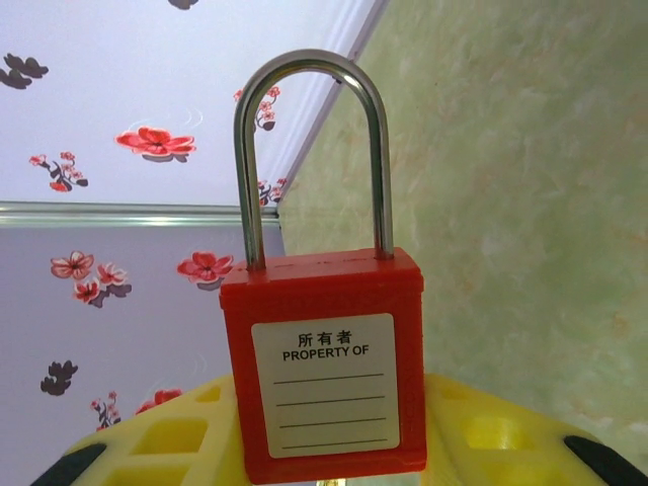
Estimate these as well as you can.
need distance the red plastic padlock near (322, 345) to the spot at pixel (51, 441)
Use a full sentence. A straight line from the red plastic padlock near (322, 345) to the spot at pixel (51, 441) would be 0.746 m long.
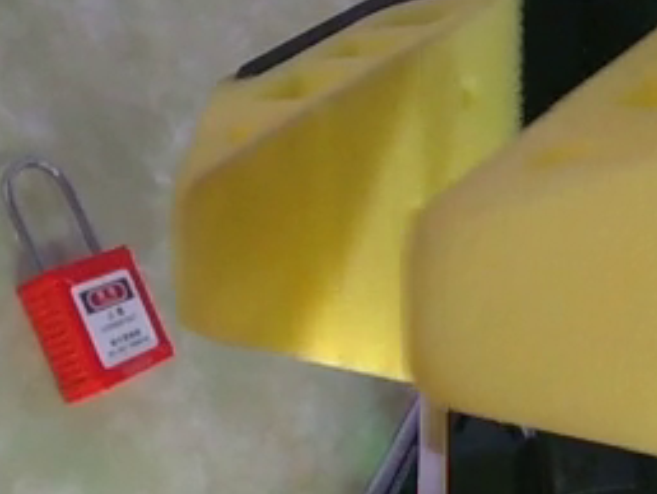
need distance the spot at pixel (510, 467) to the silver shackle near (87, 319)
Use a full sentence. A straight line from the spot at pixel (510, 467) to the silver shackle near (87, 319) would be 0.197 m long.
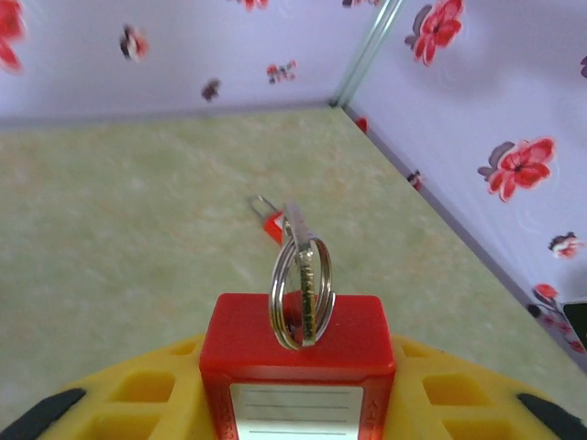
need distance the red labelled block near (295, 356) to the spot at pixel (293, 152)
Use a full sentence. A straight line from the red labelled block near (295, 356) to the spot at pixel (293, 152) would be 0.558 m long.
